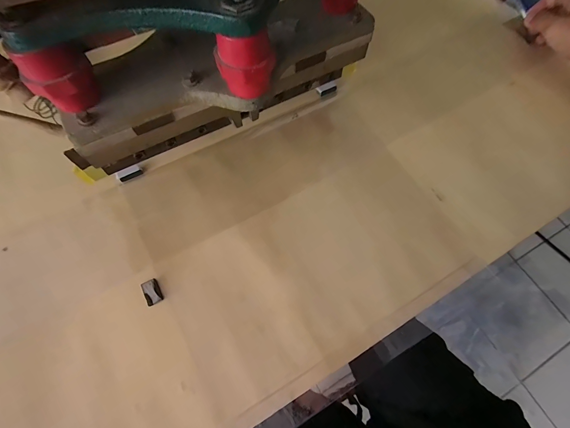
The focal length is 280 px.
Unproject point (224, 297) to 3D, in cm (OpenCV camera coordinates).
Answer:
(-5.7, 7.8, 26.2)

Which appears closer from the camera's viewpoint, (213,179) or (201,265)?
(201,265)

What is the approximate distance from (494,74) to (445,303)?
945mm

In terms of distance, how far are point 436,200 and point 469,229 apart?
0.140 ft

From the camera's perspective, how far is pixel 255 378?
239 millimetres

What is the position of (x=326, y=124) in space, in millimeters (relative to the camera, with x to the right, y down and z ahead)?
(50, -108, 341)

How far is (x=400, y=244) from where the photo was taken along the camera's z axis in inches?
11.25

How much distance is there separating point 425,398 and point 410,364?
4.9cm

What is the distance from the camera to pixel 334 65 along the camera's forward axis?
268 millimetres

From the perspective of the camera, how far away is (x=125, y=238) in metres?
0.287

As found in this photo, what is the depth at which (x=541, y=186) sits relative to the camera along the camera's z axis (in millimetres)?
316

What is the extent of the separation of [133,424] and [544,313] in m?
1.485

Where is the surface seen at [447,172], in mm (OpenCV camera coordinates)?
(185, -47, 320)

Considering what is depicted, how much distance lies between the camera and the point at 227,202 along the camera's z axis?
0.302 meters

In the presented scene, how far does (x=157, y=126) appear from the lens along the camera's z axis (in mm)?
223

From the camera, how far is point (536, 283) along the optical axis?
45.87 inches

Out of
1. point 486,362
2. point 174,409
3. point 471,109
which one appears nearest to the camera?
point 174,409

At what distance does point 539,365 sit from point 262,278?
1.331 meters

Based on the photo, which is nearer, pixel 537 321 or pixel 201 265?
pixel 201 265

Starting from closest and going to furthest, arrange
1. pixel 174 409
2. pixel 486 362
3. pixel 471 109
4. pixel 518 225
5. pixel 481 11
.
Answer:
pixel 174 409, pixel 518 225, pixel 471 109, pixel 481 11, pixel 486 362

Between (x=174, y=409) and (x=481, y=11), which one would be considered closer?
(x=174, y=409)

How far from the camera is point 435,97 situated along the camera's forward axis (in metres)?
0.380

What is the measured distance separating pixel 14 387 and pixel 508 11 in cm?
72.5
